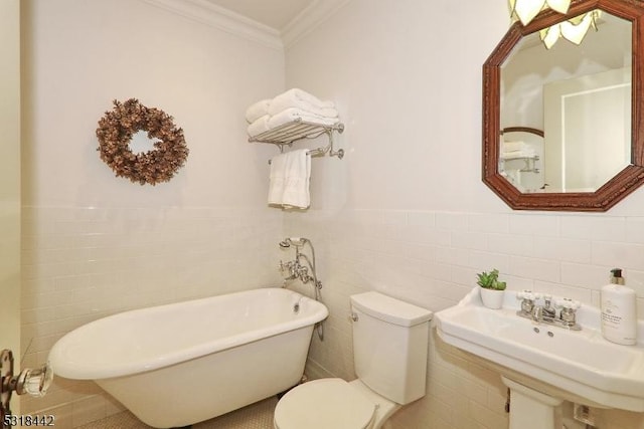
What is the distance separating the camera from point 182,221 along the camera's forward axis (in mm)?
2301

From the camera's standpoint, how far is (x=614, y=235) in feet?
3.47

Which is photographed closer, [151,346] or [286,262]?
[151,346]

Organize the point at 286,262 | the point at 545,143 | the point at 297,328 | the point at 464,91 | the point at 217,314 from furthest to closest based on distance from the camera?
the point at 286,262, the point at 217,314, the point at 297,328, the point at 464,91, the point at 545,143

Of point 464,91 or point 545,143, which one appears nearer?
point 545,143

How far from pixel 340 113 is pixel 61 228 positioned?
1.86 metres

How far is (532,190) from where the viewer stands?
4.07ft

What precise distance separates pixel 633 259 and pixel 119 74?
275 centimetres

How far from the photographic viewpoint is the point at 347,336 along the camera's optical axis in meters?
2.10

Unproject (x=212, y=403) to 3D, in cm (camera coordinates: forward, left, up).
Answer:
(171, 59, -102)

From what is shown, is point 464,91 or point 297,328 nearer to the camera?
point 464,91

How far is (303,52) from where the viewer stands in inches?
99.7

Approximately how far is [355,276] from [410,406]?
76 centimetres

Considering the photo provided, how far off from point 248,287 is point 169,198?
36.7 inches

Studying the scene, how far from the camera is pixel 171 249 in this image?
2.25 metres

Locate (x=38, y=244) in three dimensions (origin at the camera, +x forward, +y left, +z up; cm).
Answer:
(182, 163, -17)

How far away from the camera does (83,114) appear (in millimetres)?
1948

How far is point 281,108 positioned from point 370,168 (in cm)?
70

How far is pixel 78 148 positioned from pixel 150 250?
0.76 metres

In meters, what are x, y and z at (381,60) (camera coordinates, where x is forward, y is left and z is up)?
(1.85, -0.35, 0.90)

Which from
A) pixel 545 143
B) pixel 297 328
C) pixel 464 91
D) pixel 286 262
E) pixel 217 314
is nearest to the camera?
pixel 545 143

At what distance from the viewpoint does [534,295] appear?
1188 mm

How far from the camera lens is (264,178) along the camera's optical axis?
268cm
